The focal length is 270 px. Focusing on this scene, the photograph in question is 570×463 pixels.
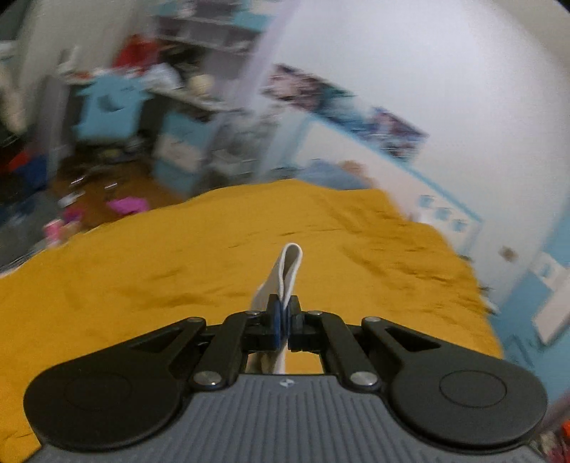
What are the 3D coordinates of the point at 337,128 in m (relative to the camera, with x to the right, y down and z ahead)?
(0.382, -0.825, 1.871)

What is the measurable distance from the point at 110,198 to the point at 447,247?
7.481 feet

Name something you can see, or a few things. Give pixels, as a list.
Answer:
- sleeve cuff (290, 265)

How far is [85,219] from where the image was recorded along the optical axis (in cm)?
128.3

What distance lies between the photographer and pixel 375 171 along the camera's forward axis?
1866mm

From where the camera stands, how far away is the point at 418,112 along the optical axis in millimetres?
1642

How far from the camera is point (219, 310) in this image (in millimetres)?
537

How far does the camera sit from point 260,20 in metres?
1.505

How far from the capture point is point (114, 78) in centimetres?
119.0

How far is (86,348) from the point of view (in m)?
0.283

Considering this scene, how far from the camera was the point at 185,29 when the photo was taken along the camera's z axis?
1803 millimetres

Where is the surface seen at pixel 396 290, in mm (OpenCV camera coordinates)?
(444, 216, 992)

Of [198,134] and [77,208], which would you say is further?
[198,134]

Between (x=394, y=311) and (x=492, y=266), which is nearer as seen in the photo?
(x=394, y=311)

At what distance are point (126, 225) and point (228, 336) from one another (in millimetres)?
634

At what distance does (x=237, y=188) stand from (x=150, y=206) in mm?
938

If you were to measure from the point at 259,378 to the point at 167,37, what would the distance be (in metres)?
2.983

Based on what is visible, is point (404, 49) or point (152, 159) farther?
point (152, 159)
